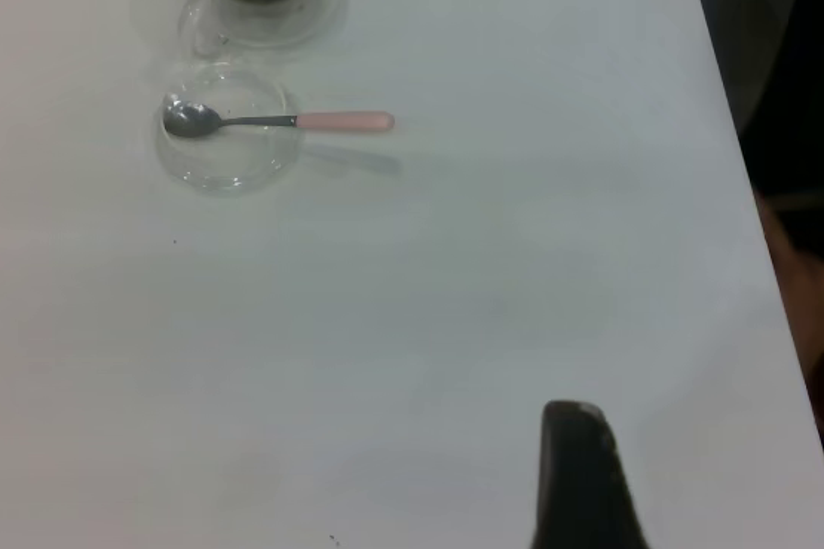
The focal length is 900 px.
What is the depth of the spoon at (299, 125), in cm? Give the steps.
Actual size: about 13.4 cm
Endpoints: (163, 118), (387, 130)
Size in pixels = sqrt((387 - 163)^2 + (130 - 118)^2) = 224 px
Depth = focal length * actual size / size in pixels = 900 * 13.4 / 224 = 53.8 cm
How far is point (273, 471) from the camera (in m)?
0.450
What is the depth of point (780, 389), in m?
0.481
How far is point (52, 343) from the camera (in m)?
0.475
